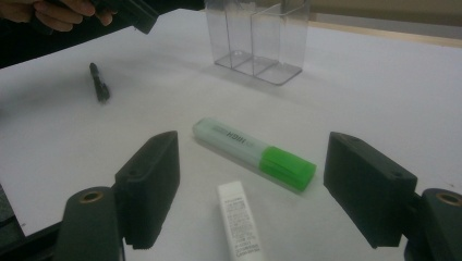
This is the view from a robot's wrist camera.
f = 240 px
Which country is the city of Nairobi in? Nairobi is in Kenya.
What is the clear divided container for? Holding pens and small stationery
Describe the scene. A white table holds a green-capped highlighter, a small white block with printed text, a dark pen and a clear divided container. Two dark gripper fingers reach in from the left and right near the bottom. Part of a hand holding a dark object is visible at the top left.
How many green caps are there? Just one
How wide is the highlighter at (x=253, y=151) where the fingers would close on it? 0.022 meters
